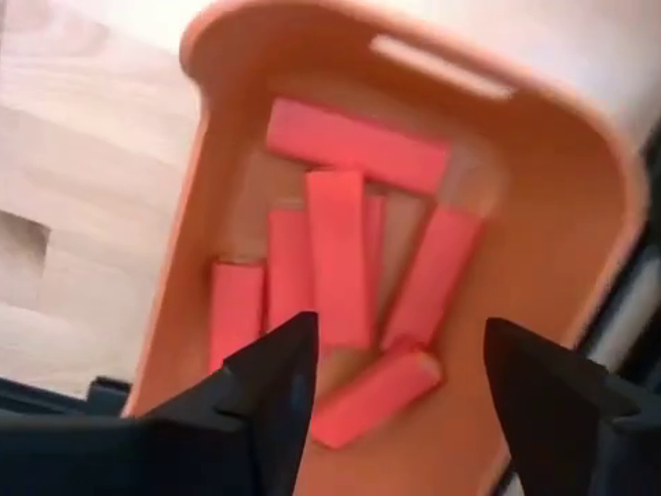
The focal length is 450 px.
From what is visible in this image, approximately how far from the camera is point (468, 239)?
0.649 ft

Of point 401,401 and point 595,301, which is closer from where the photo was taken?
point 595,301

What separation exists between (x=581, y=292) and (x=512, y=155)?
0.074m

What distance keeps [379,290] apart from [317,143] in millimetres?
74

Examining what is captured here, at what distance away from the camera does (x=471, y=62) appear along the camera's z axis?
0.377 ft

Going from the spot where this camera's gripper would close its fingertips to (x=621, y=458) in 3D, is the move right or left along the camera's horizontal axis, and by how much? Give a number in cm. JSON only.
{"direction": "right", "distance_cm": 2.2}

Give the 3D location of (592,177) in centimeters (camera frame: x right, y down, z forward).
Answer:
(8.2, -2.2, 13.4)

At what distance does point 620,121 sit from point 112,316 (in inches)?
10.18

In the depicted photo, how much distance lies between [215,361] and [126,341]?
62mm

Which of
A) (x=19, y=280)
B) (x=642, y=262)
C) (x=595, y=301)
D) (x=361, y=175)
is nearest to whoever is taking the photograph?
(x=595, y=301)

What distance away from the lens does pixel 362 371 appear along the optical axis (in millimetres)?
220

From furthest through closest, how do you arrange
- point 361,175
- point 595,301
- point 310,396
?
point 361,175 → point 595,301 → point 310,396

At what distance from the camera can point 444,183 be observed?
20.1 centimetres

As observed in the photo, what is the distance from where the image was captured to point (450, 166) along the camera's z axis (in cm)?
19.9

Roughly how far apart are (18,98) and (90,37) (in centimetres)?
4.2

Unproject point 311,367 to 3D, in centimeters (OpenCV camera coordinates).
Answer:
(-0.4, 2.4, 9.2)

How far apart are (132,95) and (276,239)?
8.8 cm

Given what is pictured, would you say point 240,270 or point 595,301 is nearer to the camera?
point 595,301

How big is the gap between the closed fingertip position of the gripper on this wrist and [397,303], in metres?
0.101

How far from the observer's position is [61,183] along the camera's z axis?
0.210 meters

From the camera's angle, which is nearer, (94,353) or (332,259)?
(332,259)

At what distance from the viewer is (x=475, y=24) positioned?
182mm

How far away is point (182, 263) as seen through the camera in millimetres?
178

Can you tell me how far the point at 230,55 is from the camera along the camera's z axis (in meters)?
0.141

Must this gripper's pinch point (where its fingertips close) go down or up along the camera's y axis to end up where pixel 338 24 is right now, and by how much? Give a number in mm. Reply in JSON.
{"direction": "up", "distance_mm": 79}

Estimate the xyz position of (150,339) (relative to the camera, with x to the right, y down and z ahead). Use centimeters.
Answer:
(-6.9, 3.5, 17.6)

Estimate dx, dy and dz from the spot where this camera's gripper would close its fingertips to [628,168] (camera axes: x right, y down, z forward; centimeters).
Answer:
(6.6, -4.1, 1.1)
